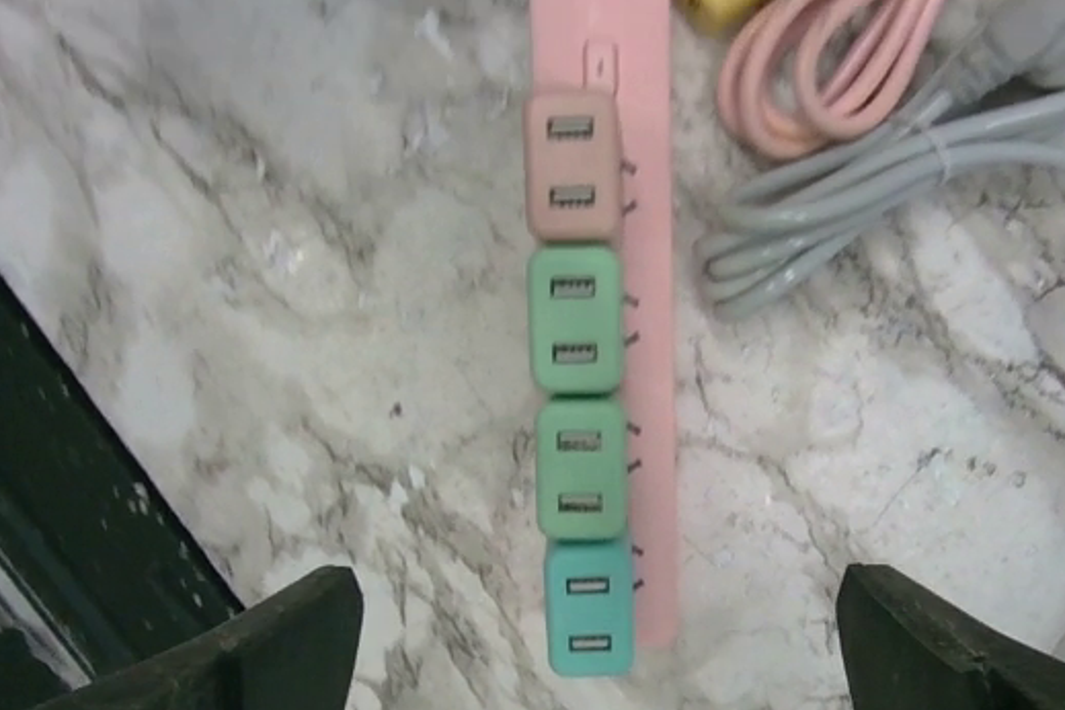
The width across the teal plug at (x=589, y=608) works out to 2.5 cm.
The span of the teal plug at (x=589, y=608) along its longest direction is 4.1 cm.
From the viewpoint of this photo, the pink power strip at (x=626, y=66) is 27.8 cm away.
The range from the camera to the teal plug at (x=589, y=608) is 26.1 cm.
